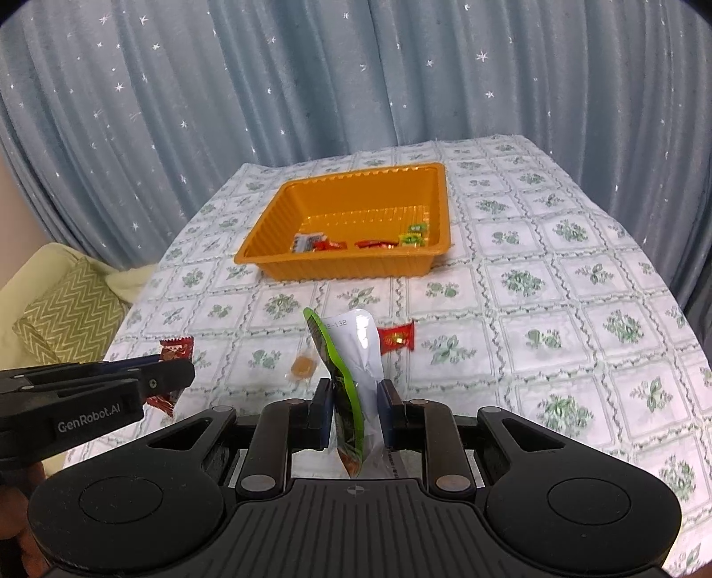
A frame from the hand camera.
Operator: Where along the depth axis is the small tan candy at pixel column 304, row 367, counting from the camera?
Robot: 0.345 metres
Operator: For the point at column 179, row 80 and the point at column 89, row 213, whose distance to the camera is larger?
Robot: the point at column 89, row 213
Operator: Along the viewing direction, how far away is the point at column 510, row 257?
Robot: 0.391 metres
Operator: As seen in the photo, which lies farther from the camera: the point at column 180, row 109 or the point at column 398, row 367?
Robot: the point at column 180, row 109
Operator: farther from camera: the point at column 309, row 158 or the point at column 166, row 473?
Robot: the point at column 309, row 158
